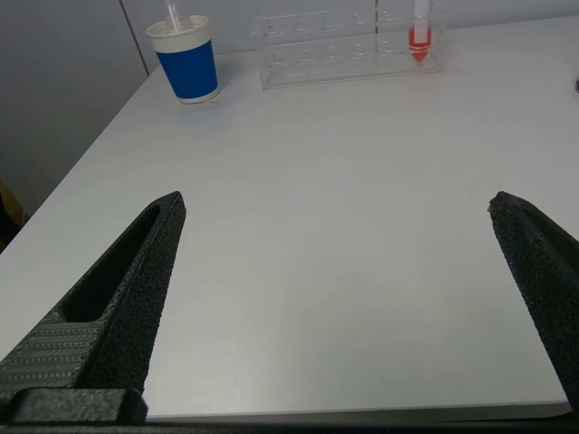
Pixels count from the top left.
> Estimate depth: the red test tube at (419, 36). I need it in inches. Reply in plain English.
Measured from the camera, the red test tube at (419, 36) is 19.0 inches away.
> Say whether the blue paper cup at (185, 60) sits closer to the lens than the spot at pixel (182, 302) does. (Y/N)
N
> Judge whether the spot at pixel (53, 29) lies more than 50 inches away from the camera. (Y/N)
N
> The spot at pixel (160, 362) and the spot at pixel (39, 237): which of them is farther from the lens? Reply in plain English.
In terms of distance to the camera, between the spot at pixel (160, 362) and the spot at pixel (39, 237) the larger belongs to the spot at pixel (39, 237).
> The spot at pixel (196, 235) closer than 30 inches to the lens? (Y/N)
Y
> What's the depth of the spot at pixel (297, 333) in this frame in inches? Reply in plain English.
Along the camera's viewing axis, the spot at pixel (297, 333) is 9.5 inches out.
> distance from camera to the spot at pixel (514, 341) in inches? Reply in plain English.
The distance between the lens and the spot at pixel (514, 341) is 8.5 inches.
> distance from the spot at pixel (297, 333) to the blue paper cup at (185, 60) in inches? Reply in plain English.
The estimated distance from the blue paper cup at (185, 60) to the spot at pixel (297, 333) is 15.1 inches.
